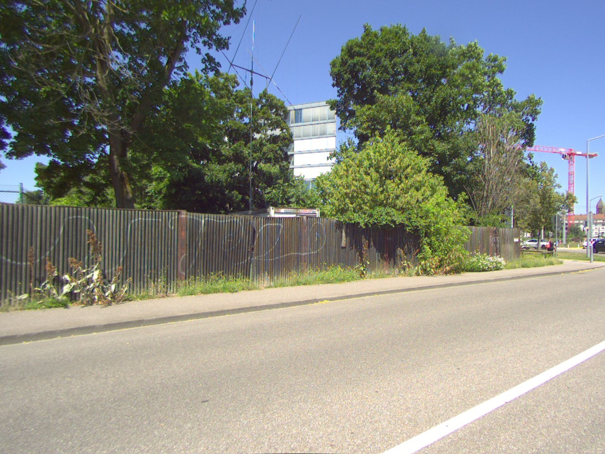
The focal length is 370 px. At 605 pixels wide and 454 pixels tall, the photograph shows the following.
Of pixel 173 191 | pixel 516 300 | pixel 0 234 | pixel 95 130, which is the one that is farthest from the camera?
pixel 173 191

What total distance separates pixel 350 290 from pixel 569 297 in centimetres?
551

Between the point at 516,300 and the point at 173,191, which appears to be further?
the point at 173,191

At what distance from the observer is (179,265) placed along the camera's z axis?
9568mm

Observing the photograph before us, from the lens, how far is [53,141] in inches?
570

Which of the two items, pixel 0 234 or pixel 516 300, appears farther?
pixel 516 300

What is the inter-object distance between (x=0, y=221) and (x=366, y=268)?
1060 centimetres

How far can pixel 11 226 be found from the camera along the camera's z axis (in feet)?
24.8

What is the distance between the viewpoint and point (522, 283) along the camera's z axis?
12325 mm

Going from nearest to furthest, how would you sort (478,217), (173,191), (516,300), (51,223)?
(51,223)
(516,300)
(478,217)
(173,191)

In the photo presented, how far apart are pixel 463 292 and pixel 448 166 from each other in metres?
12.8

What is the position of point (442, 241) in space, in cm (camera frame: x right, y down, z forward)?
(579, 57, 1541)

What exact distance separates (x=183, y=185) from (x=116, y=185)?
631 inches

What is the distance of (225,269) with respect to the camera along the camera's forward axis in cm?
1034

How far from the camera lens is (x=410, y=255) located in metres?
14.9

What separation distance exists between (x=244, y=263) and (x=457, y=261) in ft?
33.1

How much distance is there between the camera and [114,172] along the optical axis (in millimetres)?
16986

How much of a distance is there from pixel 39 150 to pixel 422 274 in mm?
15262

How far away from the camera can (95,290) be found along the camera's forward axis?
752 cm

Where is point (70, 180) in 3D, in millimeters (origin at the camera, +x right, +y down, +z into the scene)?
(-11611, -2242, 18600)

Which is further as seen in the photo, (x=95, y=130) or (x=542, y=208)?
(x=542, y=208)

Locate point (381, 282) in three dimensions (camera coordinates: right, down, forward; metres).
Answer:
(2.46, 1.65, 11.54)

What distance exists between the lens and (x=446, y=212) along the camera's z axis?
15.9 meters
